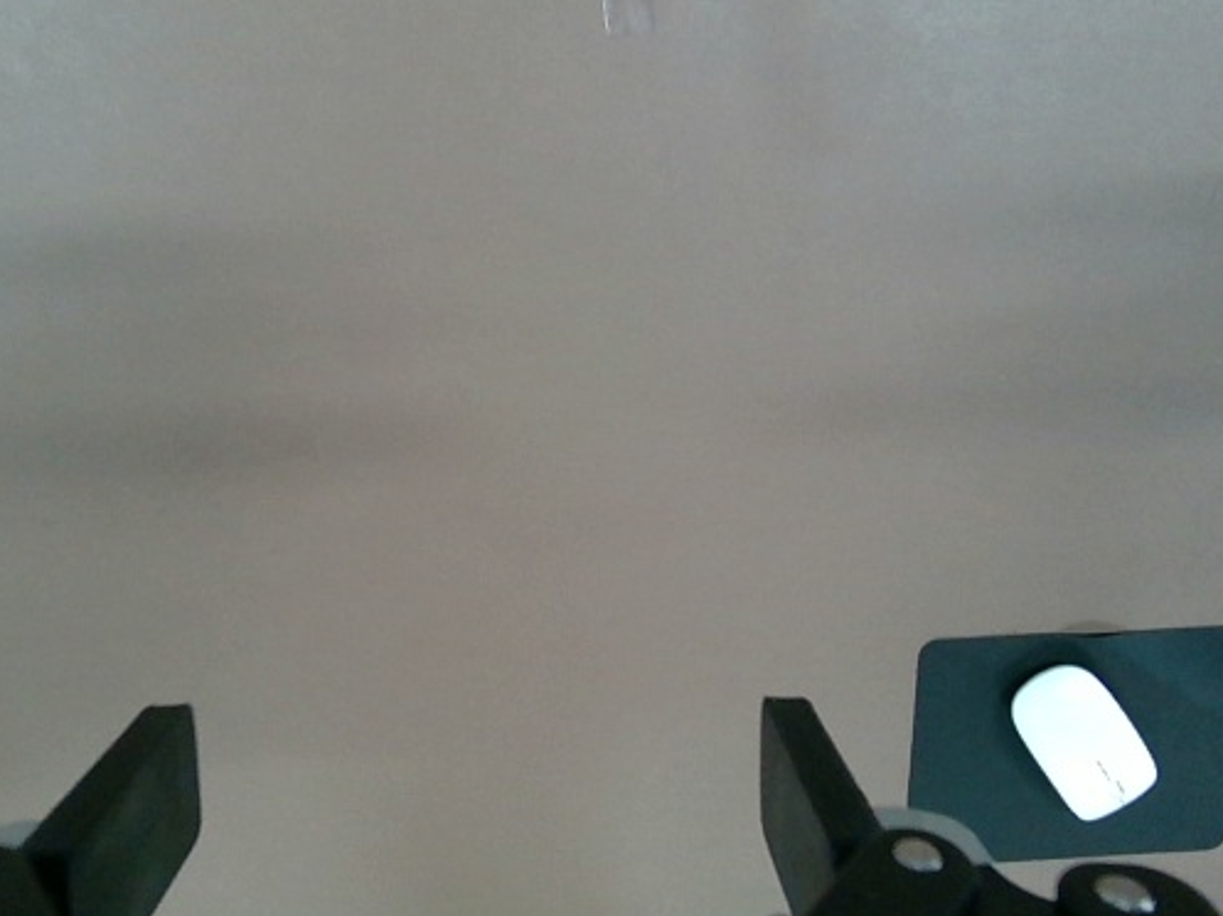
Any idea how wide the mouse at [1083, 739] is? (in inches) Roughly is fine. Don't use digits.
two inches
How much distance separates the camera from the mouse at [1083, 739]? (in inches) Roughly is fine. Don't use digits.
twenty-two inches
